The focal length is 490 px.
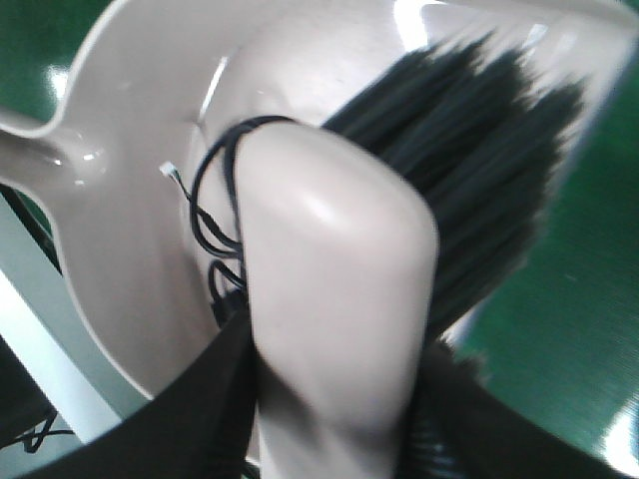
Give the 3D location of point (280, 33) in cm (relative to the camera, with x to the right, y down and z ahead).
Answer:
(-1.7, -8.2, 21.1)

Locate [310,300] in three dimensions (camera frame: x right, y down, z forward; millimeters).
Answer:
(-2, 13, 87)

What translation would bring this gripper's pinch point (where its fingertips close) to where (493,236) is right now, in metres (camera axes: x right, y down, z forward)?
(0.055, -0.027, 0.036)

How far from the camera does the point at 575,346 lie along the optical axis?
190mm

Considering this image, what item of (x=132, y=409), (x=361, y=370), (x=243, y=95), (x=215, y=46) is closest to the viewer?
(x=361, y=370)

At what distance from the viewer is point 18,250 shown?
0.33 metres

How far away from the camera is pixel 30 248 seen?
0.34 m

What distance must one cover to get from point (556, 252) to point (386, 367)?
0.12 metres

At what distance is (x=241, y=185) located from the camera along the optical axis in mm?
92

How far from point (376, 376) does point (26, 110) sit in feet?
1.14

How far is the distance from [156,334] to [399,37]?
18.0 centimetres

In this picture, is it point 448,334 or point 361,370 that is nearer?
point 361,370

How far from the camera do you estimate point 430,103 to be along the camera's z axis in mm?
160

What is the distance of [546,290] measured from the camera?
191 mm

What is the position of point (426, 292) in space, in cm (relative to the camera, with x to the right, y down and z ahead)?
(1.9, 1.2, 8.8)

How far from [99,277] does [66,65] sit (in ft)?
0.51

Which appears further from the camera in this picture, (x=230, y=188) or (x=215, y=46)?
(x=230, y=188)

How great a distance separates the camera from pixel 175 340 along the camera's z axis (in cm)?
25.8

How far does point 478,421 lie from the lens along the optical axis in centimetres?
7.3

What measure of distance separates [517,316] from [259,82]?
15.0cm

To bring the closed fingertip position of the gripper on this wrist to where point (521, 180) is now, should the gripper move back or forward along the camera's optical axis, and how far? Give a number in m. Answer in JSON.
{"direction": "forward", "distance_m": 0.034}

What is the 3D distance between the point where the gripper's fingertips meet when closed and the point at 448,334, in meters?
0.11

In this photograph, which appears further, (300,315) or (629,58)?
(629,58)

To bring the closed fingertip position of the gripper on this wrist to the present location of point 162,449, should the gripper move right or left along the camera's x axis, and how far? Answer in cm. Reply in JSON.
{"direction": "left", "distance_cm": 2.0}

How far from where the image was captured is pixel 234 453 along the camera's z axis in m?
0.09

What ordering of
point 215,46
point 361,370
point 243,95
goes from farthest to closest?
point 243,95
point 215,46
point 361,370

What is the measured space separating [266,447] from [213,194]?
0.539ft
